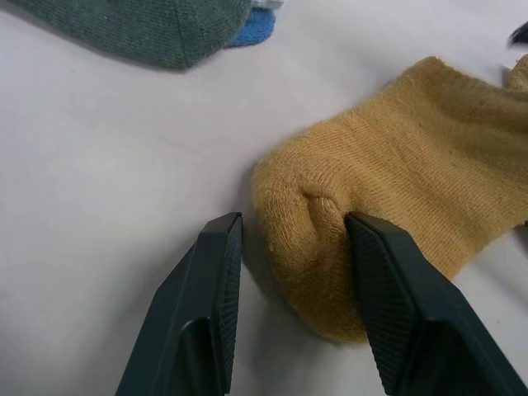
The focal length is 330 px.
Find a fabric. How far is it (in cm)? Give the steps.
Location: (427, 158)
Endpoints: (362, 104), (460, 267)
Span in pixels = √((460 − 362)² + (267 − 104)²) = 190 px
Real span ≈ 7.7 cm
Depth = focal length × real span ÷ span in pixels = 330 × 7.7 ÷ 190 = 13.4 cm
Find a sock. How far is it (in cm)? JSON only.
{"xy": [257, 29], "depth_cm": 15.2}
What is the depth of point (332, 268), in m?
0.092
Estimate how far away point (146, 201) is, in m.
0.097
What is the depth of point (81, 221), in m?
0.090
